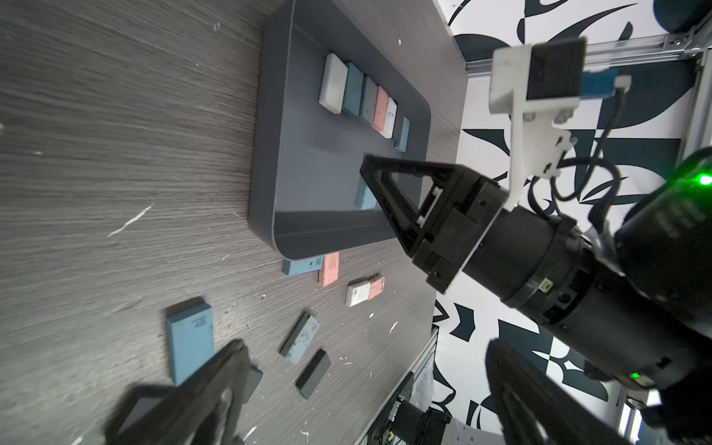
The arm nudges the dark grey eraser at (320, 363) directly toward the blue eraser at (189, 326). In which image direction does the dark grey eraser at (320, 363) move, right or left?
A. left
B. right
A. left
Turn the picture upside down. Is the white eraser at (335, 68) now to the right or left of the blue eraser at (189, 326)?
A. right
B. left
B. left
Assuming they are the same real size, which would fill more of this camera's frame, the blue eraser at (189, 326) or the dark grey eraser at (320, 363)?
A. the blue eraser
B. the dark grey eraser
A. the blue eraser
